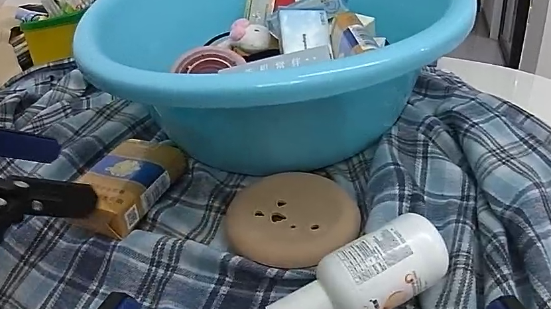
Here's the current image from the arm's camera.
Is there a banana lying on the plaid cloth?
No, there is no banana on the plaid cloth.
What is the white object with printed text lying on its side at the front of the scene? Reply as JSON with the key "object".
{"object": "bottle"}
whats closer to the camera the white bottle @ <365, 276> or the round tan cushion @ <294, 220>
white bottle
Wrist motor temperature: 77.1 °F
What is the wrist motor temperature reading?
77.1 °F
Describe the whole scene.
A large blue basin holding assorted items sits on a blue and white plaid cloth. In front of it are a small orange-brown box, a round tan object with holes in its top, and a white bottle on its side. Dark gripper parts show at the left edge and along the bottom.
